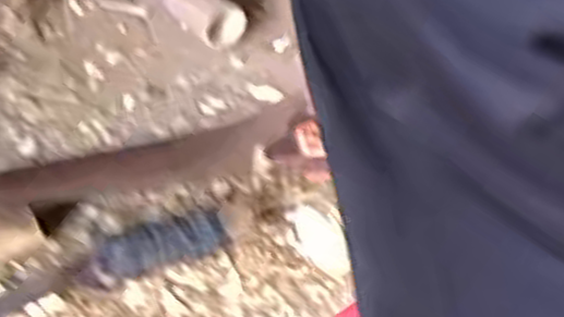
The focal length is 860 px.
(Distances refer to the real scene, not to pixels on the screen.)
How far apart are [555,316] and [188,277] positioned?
0.964 feet

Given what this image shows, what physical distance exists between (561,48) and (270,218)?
42.4cm

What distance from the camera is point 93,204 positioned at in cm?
71.4

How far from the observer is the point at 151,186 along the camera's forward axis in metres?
0.728

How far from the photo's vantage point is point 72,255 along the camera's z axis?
2.299 feet

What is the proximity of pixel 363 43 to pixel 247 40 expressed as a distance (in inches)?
23.31

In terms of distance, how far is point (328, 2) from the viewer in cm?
31.0

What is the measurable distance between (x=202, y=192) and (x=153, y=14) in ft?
0.944

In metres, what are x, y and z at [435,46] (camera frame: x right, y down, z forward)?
(0.057, -0.042, 0.317)

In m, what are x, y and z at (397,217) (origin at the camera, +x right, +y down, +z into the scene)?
(0.056, 0.029, 0.413)

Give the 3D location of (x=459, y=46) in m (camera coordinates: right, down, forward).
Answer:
(0.066, -0.042, 0.317)

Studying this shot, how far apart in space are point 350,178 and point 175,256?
309 millimetres

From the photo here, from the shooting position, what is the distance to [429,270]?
44.1cm

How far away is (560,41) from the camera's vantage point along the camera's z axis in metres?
0.320

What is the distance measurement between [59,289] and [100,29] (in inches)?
13.80

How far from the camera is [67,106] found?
83.7 centimetres

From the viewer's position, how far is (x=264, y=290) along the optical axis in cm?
66.8

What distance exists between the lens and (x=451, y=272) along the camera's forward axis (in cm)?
45.0
